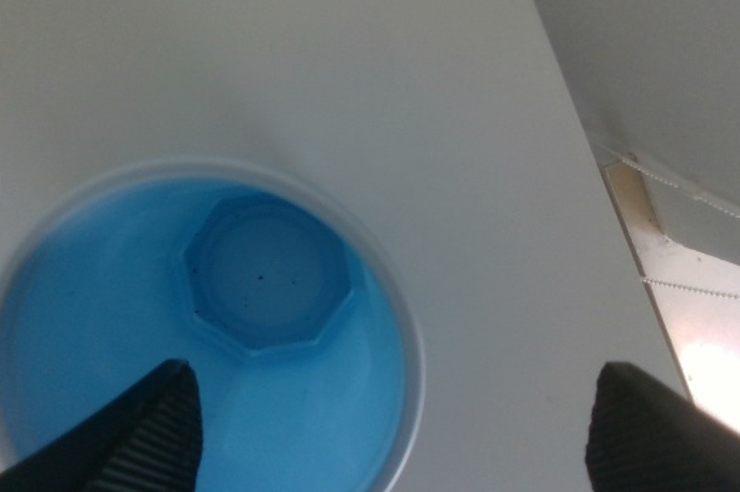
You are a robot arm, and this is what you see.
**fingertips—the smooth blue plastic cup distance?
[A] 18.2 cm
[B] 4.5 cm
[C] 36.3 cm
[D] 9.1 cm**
[D] 9.1 cm

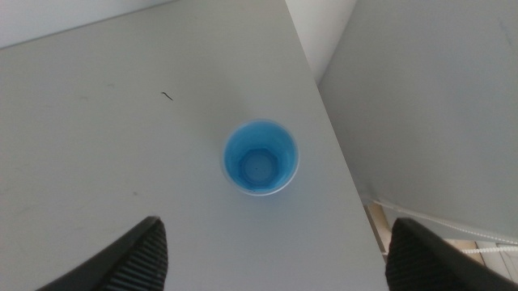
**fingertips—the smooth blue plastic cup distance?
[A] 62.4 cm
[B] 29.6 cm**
[B] 29.6 cm

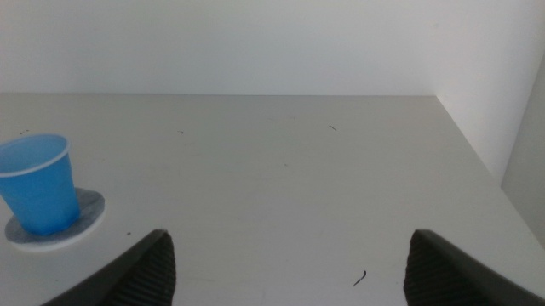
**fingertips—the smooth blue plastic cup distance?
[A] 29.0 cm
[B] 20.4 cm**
[A] 29.0 cm

